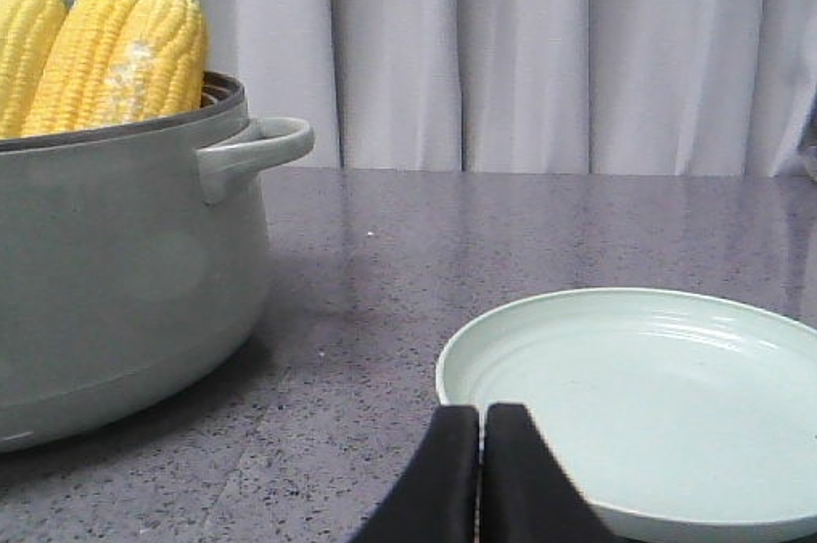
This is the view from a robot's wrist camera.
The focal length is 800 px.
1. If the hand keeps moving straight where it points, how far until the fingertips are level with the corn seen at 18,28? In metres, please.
0.350 metres
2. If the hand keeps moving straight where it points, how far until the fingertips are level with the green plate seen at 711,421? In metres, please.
0.209 metres
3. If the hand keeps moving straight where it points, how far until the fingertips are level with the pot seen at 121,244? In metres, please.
0.197 metres
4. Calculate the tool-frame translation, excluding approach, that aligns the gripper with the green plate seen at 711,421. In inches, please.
Right 4.1 inches, then down 4.9 inches
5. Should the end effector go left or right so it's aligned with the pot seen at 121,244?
Left
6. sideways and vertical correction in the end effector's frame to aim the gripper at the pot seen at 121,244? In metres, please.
Left 0.139 metres, then down 0.035 metres
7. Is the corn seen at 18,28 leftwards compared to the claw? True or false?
True
